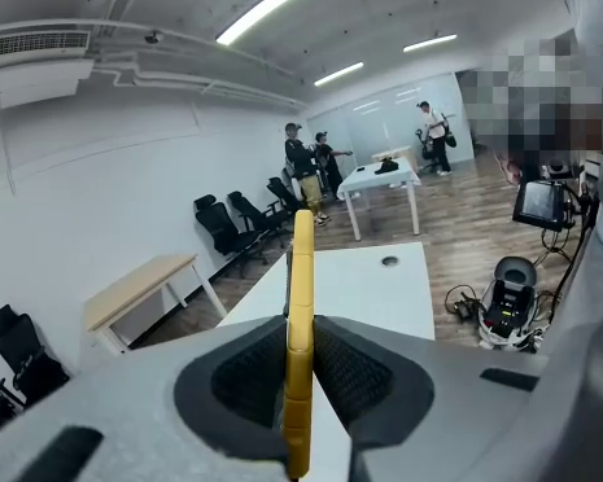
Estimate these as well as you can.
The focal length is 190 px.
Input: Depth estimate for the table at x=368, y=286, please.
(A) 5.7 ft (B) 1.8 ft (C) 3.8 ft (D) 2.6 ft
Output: (B) 1.8 ft
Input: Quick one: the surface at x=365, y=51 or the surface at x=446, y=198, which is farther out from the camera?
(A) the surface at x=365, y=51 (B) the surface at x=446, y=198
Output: (A) the surface at x=365, y=51
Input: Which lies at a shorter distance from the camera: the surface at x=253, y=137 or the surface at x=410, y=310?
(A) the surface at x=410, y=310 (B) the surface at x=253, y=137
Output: (A) the surface at x=410, y=310
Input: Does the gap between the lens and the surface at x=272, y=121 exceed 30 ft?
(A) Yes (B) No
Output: (B) No
